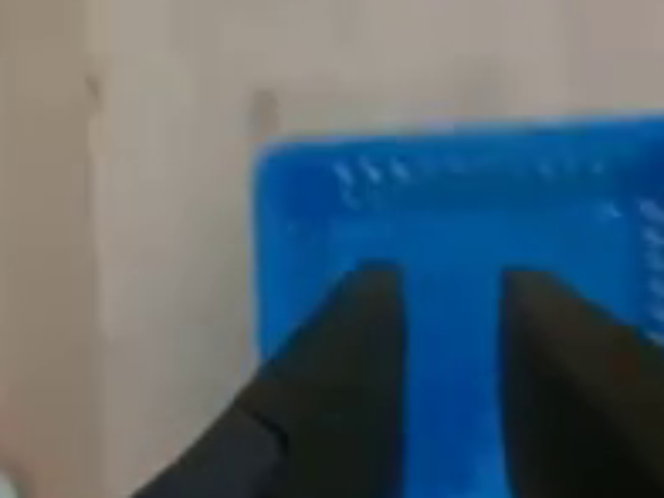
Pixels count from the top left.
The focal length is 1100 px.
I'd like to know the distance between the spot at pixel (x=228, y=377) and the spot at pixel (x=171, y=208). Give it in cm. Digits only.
5.2
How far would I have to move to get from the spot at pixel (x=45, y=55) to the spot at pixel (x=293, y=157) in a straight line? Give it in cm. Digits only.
10.6
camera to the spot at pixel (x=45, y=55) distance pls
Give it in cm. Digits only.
32.8
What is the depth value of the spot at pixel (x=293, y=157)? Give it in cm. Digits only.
26.5
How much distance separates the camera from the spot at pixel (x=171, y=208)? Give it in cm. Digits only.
32.3
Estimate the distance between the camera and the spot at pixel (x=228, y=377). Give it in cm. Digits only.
32.0
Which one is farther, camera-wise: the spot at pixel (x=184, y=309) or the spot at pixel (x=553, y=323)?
spot at pixel (x=184, y=309)
